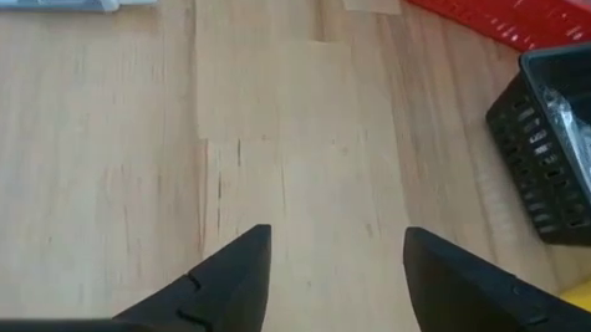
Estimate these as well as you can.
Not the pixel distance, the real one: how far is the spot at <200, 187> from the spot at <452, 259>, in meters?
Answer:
0.142 meters
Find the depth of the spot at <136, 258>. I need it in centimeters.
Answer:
18.3 centimeters
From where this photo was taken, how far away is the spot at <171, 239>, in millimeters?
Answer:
189 millimeters
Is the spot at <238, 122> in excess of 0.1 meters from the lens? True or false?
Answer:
true
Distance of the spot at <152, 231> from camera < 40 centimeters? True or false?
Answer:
true
